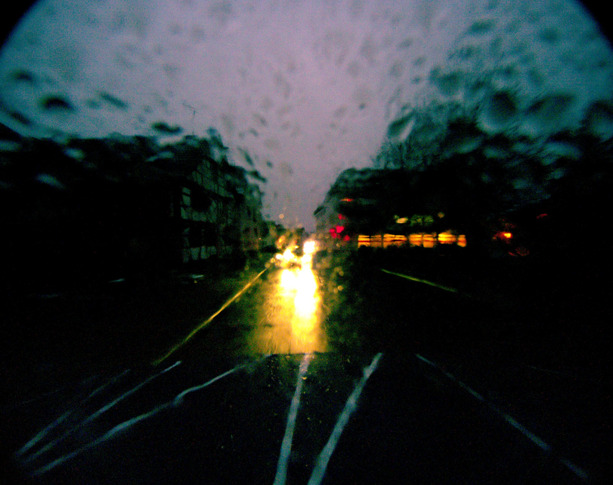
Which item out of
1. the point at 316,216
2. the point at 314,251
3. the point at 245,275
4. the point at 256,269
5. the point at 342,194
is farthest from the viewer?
the point at 316,216

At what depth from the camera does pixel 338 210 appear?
34.2 m

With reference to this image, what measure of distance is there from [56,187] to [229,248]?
994 centimetres

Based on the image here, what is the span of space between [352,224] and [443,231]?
1368 centimetres

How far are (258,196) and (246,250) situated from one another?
26.6 feet

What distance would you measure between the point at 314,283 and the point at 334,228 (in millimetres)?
27415

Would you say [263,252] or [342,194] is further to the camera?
[342,194]

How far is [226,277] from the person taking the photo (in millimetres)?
10737

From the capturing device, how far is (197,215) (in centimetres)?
1298

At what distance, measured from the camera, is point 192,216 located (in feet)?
40.9

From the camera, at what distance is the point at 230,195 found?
17.8 meters

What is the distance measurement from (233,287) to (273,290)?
1791 mm

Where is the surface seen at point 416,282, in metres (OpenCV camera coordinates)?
(4.20, 1.44, 8.34)

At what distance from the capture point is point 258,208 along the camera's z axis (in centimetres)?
2675

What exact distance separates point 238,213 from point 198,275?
11.3 metres

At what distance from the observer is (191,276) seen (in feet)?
31.6

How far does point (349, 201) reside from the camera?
4084cm

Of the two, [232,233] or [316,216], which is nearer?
[232,233]

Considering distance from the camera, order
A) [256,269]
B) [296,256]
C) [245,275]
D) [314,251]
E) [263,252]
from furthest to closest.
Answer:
[314,251] > [263,252] > [296,256] > [256,269] > [245,275]

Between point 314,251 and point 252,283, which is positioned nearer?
point 252,283

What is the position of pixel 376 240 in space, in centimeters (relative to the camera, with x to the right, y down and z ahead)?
(1142, -83, 3559)

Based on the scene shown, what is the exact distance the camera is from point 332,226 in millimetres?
37582

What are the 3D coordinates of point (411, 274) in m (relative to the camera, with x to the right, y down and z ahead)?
(4.43, 1.27, 9.17)
